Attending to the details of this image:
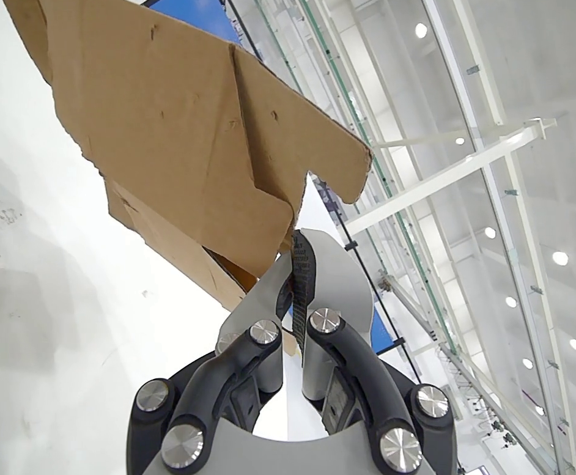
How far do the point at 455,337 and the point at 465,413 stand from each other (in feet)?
5.461

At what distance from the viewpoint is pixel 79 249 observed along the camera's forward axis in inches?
10.18

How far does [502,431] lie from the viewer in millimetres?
5493

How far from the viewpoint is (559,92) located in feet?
9.420

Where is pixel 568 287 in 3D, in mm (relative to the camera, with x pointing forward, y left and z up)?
(3671, -3797, -684)

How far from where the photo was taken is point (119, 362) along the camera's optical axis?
236 millimetres

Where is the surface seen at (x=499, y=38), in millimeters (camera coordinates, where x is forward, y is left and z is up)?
(3238, -2433, 2323)

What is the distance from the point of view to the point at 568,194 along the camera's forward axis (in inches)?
125.48

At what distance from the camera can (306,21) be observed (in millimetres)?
5153

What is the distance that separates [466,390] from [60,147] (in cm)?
748.2

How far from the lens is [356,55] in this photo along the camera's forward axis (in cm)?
522.9

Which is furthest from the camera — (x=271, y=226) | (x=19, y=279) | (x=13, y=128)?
(x=13, y=128)

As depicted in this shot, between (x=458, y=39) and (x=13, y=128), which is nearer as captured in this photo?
(x=13, y=128)

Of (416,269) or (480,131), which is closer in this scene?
(480,131)

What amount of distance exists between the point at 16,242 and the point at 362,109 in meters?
5.885

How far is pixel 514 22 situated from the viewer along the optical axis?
3.004 m

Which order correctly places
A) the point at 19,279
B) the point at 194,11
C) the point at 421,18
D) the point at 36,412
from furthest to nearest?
1. the point at 421,18
2. the point at 194,11
3. the point at 19,279
4. the point at 36,412

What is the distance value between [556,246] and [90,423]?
5.004 meters

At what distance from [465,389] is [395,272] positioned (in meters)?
2.883

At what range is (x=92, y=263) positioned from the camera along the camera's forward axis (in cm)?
26.3

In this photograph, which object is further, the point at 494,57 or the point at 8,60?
the point at 494,57

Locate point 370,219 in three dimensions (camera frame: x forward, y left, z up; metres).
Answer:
(3.492, -0.920, 0.196)

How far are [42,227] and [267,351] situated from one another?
0.796 feet
